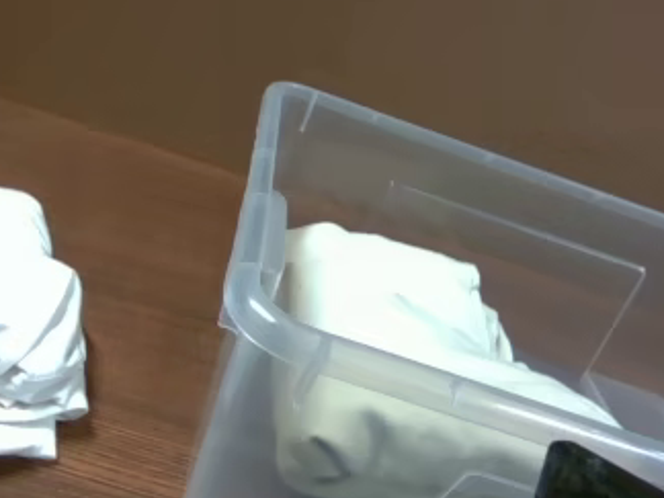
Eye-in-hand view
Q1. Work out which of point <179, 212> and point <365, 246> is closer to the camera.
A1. point <365, 246>

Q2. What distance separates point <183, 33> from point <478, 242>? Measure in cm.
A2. 29.2

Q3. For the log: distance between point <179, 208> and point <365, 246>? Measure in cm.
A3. 18.1

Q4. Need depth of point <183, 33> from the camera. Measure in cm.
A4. 54.5

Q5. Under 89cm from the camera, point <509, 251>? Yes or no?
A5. yes

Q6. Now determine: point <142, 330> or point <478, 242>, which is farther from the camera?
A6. point <478, 242>

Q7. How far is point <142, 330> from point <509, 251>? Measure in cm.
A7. 25.6

